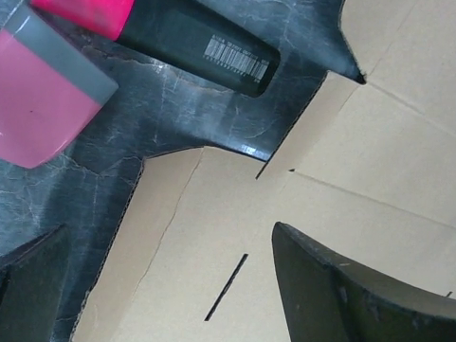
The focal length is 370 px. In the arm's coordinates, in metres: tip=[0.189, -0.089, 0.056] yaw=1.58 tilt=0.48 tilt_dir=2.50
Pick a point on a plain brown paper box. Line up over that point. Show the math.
Plain brown paper box: pixel (370, 173)
Spot straight below the gripper: (142, 180)
Offset right in the picture ≈ 0.150 m
Offset up in the picture ≈ -0.019 m
Picture right, in the arm's axes = (cos(yaw), sin(yaw)) = (cos(1.58), sin(1.58)) = (-0.009, 1.000)
Picture up, in the arm's axes = (-sin(yaw), cos(yaw)) = (-1.000, -0.009)
Move = offset right · picture right + offset up · picture up = 0.150 · (-0.009, 1.000) + (-0.019) · (-1.000, -0.009) = (0.018, 0.150) m
Target = tip + move = (0.189, -0.089) + (0.018, 0.150) = (0.207, 0.061) m
Distance to move = √(0.018² + 0.150²) = 0.151 m
Already lined up (within 0.02 m)? 0.151 ≥ 0.02, so no
